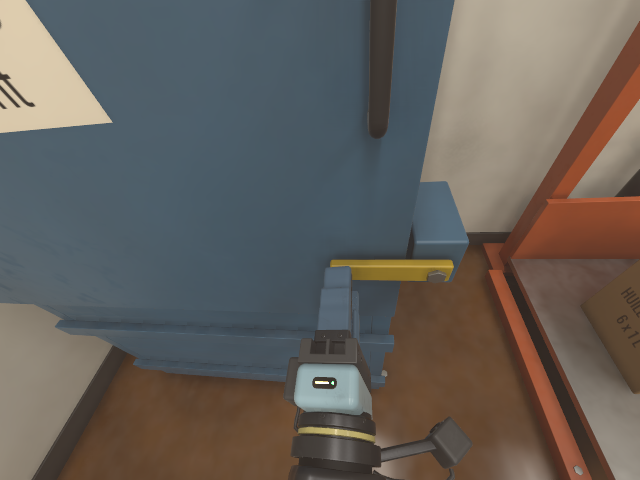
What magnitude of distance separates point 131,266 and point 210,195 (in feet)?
0.718

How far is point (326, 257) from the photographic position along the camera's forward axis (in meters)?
0.320

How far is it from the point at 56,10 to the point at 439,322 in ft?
3.761

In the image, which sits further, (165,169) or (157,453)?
(157,453)

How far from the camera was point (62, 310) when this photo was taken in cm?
61.6

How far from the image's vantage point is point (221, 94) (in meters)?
0.188

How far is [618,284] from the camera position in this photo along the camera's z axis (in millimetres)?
739

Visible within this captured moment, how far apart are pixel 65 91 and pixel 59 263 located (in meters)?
0.318

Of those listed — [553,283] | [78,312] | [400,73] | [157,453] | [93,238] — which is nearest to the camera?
[400,73]

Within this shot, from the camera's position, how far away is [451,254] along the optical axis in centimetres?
29.1

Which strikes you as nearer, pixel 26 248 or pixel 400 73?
pixel 400 73

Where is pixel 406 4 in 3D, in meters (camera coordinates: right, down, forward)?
(0.047, -0.128, 0.143)

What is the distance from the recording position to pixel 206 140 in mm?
216

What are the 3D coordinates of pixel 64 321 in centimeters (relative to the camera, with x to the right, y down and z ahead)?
(-64.1, 20.4, 65.9)

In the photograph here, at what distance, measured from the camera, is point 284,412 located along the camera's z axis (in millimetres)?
876

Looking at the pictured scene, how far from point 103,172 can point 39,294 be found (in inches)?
16.84

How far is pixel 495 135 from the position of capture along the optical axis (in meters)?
0.849

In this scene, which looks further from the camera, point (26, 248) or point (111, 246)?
point (26, 248)

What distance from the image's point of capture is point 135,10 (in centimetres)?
15.6

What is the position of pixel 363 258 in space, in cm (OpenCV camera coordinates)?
(5.2, 2.2, 31.4)

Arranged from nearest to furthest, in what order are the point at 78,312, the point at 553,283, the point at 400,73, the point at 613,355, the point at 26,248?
the point at 400,73, the point at 26,248, the point at 78,312, the point at 613,355, the point at 553,283

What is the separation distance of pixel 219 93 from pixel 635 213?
3.991ft

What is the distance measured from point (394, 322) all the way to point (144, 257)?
2.980 ft
